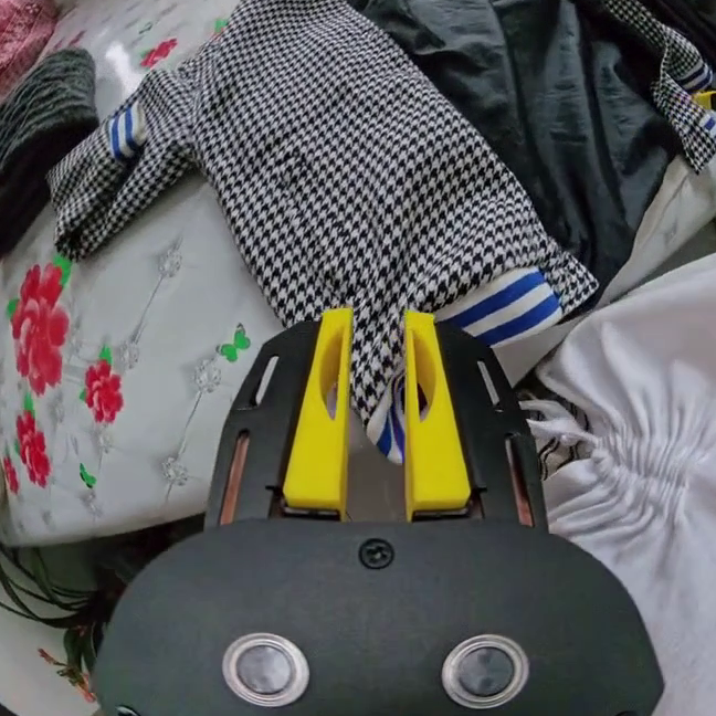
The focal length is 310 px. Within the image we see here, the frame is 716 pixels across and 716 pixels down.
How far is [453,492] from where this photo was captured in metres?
0.067

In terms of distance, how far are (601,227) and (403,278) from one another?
0.727 feet

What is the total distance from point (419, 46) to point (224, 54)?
0.252 m

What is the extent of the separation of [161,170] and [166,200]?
1.55 inches

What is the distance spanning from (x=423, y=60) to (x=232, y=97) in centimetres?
23.9

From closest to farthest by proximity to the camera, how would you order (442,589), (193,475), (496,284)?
(442,589) → (496,284) → (193,475)

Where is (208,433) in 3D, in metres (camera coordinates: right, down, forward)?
(-0.163, 0.085, 0.317)

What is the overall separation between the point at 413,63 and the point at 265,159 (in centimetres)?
21.9

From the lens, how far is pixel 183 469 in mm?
322

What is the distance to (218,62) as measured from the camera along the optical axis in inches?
10.08

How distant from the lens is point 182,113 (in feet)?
0.925

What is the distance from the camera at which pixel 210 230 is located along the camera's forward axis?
31.8cm

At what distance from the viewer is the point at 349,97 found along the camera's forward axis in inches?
10.46

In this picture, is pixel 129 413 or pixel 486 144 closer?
pixel 486 144

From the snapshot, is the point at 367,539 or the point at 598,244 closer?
the point at 367,539

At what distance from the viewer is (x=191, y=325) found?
319 millimetres

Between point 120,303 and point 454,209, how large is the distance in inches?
16.03

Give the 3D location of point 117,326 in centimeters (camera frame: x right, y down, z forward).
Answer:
(-30.8, -2.8, 33.1)

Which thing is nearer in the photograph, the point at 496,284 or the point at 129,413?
the point at 496,284

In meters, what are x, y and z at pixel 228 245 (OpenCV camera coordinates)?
(-0.148, -0.120, 0.316)

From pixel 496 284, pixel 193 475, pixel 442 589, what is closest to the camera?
pixel 442 589

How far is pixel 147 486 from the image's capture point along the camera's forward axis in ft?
1.068

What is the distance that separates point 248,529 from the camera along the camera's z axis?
0.055 metres
